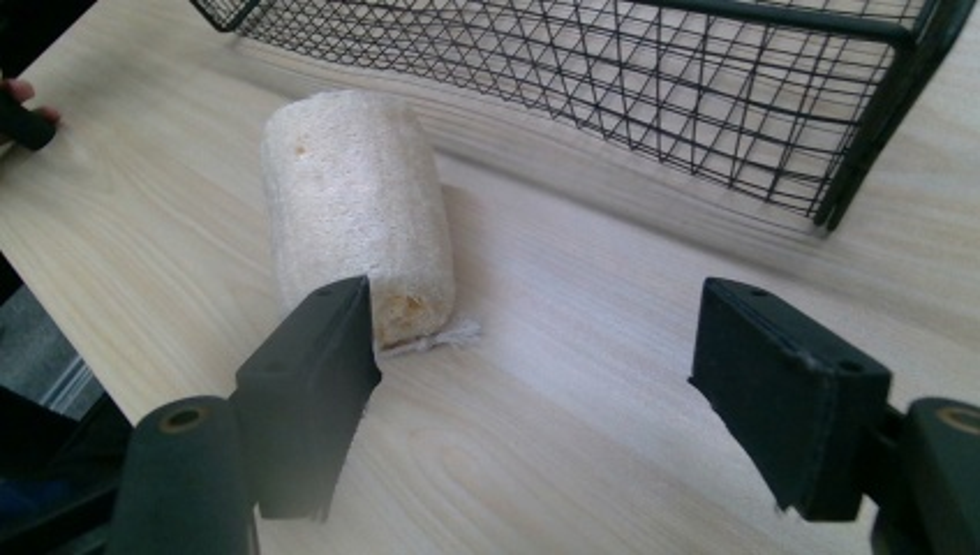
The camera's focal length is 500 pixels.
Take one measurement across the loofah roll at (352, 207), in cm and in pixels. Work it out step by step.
Actual size: about 9.8 cm
Endpoints: (322, 93), (392, 354)
Apparent size = sqrt((392 - 322)^2 + (354 - 93)^2) = 270 px
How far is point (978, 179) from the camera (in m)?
0.155
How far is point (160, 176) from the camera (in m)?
0.295
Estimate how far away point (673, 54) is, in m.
0.212
